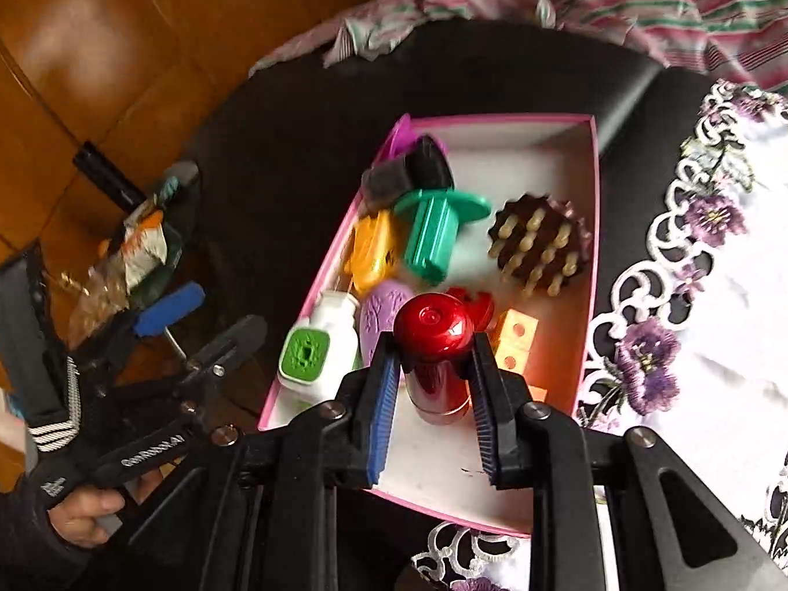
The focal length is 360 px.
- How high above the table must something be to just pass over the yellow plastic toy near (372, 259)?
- 3.4 cm
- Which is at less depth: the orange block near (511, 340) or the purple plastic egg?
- the orange block
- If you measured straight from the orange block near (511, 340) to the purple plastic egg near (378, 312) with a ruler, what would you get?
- 8.7 cm
